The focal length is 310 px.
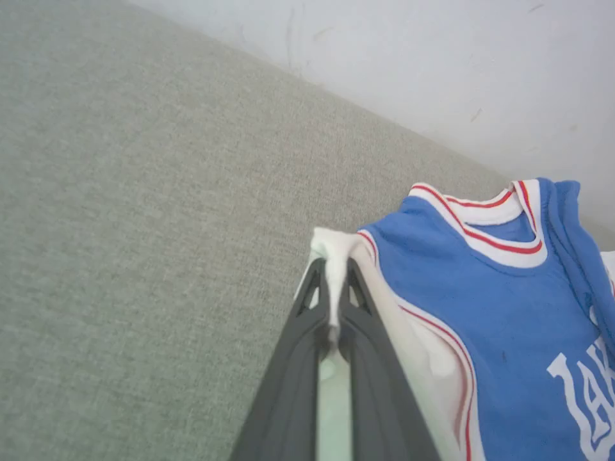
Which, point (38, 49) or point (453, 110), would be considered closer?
point (38, 49)

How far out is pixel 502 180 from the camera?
0.317 m

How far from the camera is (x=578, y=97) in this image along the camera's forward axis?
35.4 cm

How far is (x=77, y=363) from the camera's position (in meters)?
0.119

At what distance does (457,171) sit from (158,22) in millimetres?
294

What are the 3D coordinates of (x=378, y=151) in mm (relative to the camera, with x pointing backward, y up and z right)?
(-261, 66, 60)

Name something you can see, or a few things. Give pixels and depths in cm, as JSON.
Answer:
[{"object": "pale wall", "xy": [513, 77], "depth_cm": 36.0}]

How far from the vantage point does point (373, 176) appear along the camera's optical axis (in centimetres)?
23.3

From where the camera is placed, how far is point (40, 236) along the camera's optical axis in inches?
5.53

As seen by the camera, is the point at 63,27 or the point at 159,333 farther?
the point at 63,27

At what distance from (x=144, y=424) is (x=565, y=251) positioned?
307 mm

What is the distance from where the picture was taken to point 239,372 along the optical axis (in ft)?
0.426

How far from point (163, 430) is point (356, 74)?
1.390 feet

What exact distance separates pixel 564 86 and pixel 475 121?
109mm

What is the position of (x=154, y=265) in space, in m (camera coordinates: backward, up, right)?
(-0.146, -0.016, -0.067)

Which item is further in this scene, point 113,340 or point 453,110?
point 453,110

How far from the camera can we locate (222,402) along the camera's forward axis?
12.2 centimetres

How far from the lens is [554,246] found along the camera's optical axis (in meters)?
0.244
